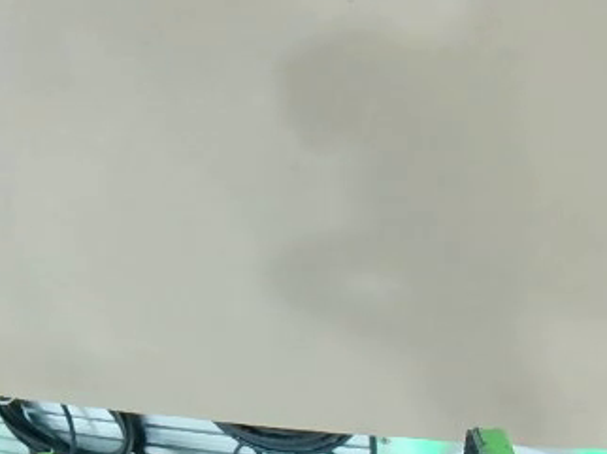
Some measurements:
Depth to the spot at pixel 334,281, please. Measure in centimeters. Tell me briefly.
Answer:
The spot at pixel 334,281 appears at a camera distance of 31.8 cm.
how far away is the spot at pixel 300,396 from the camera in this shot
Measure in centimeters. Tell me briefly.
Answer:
The range from the camera to the spot at pixel 300,396 is 36.7 cm.
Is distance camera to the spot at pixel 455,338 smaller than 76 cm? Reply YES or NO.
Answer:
YES
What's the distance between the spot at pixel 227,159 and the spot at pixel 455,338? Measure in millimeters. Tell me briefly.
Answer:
Between the spot at pixel 227,159 and the spot at pixel 455,338, the distance is 134 mm.
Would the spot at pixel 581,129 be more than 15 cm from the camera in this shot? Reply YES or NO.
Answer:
YES
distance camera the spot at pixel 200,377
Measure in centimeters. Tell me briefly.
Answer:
The range from the camera to the spot at pixel 200,377 is 38.2 cm.
